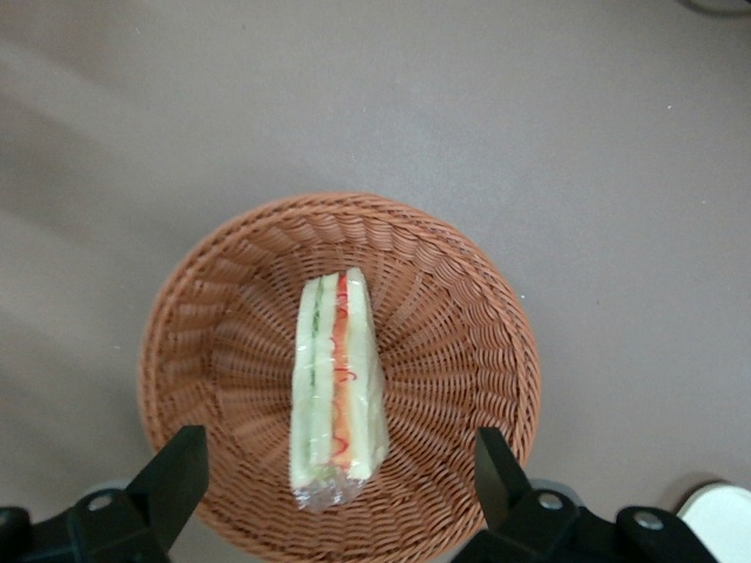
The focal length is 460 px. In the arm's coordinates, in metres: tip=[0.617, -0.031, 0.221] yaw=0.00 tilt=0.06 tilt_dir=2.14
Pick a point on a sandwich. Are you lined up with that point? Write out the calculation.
Sandwich: pixel (338, 387)
Spot straight below the gripper: (365, 341)
Offset right in the image: about -0.016 m
Offset up in the image: about -0.024 m
Image right, in the arm's axes = (cos(yaw), sin(yaw)) = (cos(0.00), sin(0.00)) = (1.000, 0.000)
Image up, in the arm's axes = (-sin(yaw), cos(yaw)) = (0.000, 1.000)
Move = offset right * image right + offset up * image up = -0.016 * (1.000, 0.000) + (-0.024) * (0.000, 1.000) = (-0.016, -0.024) m
Goal = tip + move = (0.617, -0.031) + (-0.016, -0.024) = (0.601, -0.055) m
Length of the move = sqrt((-0.016)^2 + (-0.024)^2) = 0.029 m
Lined up (within 0.02 m)? 0.029 >= 0.02, so no
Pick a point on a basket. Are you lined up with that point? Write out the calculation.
Basket: pixel (468, 352)
Spot straight below the gripper: (365, 341)
Offset right in the image: about 0.080 m
Offset up in the image: about -0.025 m
Image right, in the arm's axes = (cos(yaw), sin(yaw)) = (cos(0.00), sin(0.00)) = (1.000, 0.000)
Image up, in the arm's axes = (-sin(yaw), cos(yaw)) = (0.000, 1.000)
Move = offset right * image right + offset up * image up = 0.080 * (1.000, 0.000) + (-0.025) * (0.000, 1.000) = (0.080, -0.025) m
Goal = tip + move = (0.617, -0.031) + (0.080, -0.025) = (0.697, -0.056) m
Length of the move = sqrt(0.080^2 + (-0.025)^2) = 0.084 m
Lined up (within 0.02 m)? 0.084 >= 0.02, so no
